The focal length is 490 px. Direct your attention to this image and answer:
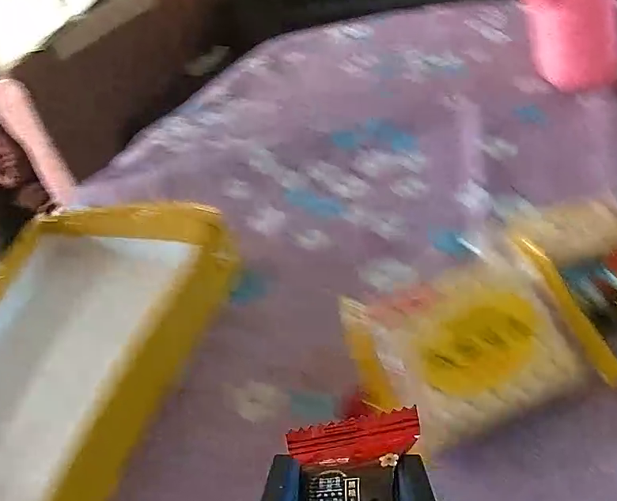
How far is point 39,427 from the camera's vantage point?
0.856 feet

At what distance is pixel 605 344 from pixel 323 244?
0.174m

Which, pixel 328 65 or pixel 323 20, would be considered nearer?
pixel 328 65

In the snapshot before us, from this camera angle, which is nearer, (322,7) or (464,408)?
(464,408)

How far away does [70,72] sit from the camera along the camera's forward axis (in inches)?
48.51

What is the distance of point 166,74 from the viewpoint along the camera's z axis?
1533mm

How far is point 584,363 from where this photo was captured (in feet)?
0.564

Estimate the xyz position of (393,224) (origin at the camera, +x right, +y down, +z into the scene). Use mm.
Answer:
(51, -17, 292)

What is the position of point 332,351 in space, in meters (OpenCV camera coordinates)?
(0.012, 0.050, 0.237)

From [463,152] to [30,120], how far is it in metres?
1.290

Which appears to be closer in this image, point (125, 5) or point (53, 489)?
point (53, 489)

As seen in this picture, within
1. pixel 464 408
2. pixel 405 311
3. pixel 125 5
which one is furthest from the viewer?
pixel 125 5

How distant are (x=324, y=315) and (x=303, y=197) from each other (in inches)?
4.56

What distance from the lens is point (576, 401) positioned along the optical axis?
17.3 centimetres

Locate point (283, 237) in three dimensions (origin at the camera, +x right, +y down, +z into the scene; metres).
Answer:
(-0.016, -0.009, 0.319)

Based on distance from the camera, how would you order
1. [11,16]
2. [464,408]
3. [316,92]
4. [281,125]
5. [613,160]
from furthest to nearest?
1. [11,16]
2. [316,92]
3. [281,125]
4. [613,160]
5. [464,408]

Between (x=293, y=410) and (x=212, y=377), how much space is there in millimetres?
55

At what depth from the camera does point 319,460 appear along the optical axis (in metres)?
0.108

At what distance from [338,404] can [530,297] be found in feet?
0.324

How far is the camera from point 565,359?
0.173 metres

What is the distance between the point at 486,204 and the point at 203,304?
177mm

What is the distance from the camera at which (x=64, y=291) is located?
36.1cm

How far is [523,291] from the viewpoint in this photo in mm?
195
